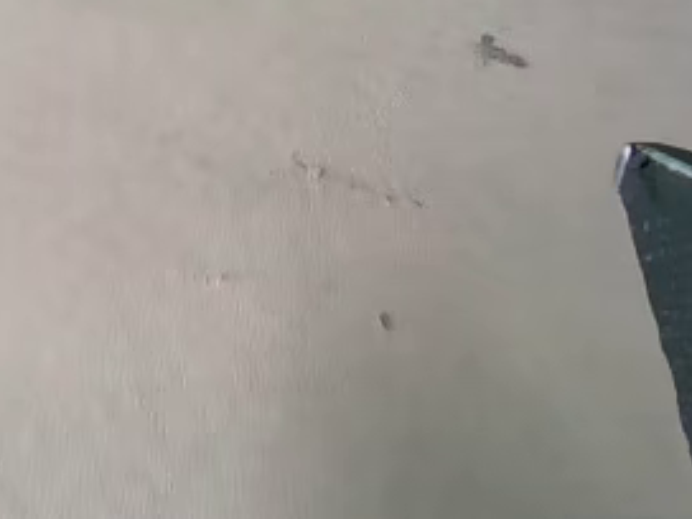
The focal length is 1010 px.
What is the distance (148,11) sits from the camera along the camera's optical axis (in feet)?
0.566

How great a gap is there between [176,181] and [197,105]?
0.016 m

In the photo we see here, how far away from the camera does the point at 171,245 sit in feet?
0.489

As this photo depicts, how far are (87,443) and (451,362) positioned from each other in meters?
0.050

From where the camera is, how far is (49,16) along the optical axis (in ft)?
0.553

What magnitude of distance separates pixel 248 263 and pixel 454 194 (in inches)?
1.33

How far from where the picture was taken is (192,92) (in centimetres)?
16.4

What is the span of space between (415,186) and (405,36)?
0.104 ft

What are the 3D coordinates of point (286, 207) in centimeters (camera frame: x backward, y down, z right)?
(-15.5, -0.8, -0.9)

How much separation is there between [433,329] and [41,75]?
0.077 metres

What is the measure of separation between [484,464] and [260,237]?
4.5cm

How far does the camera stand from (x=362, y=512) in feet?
0.425

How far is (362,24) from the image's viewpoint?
175mm

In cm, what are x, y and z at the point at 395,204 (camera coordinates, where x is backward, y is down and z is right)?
(-15.6, -0.9, 0.7)

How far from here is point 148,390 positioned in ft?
0.448

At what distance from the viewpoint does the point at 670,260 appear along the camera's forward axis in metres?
0.101

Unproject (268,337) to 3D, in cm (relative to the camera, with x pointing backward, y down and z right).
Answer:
(-14.2, 1.1, -1.1)

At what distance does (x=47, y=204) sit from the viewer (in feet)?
0.492
